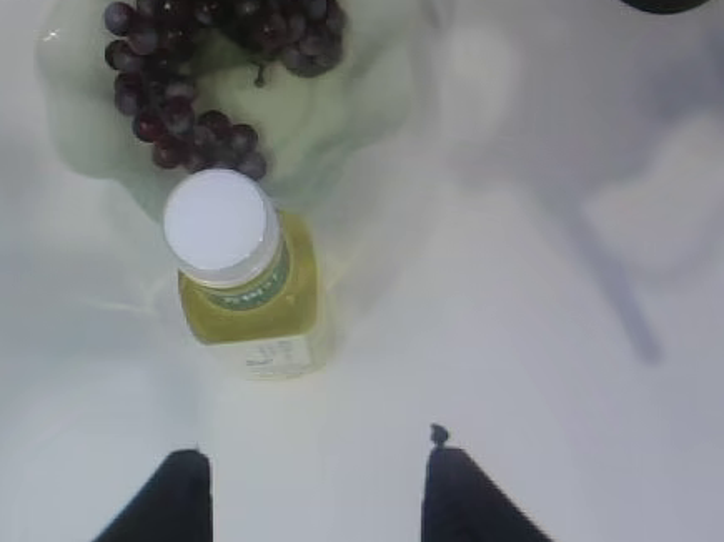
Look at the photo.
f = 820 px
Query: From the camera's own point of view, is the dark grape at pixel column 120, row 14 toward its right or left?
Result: left
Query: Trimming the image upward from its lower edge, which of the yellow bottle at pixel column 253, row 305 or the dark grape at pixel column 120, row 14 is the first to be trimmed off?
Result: the yellow bottle
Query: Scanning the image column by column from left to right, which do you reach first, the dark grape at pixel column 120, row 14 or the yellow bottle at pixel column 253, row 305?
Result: the dark grape
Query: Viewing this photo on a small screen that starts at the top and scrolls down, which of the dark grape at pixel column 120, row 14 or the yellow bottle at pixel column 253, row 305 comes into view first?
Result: the dark grape
